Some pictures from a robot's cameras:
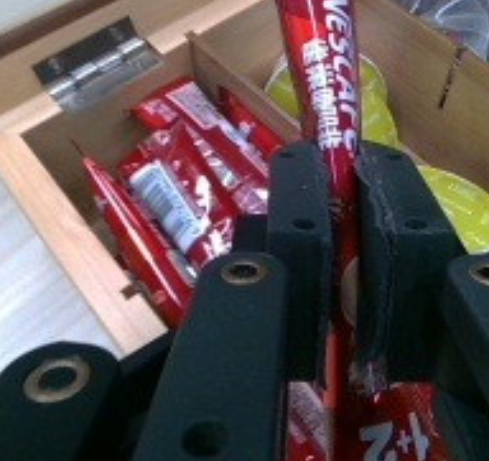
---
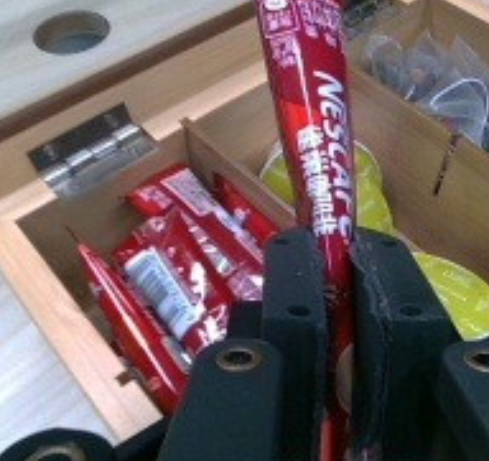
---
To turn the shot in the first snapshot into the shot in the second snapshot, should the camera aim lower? No.
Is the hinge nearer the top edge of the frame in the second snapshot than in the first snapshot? No.
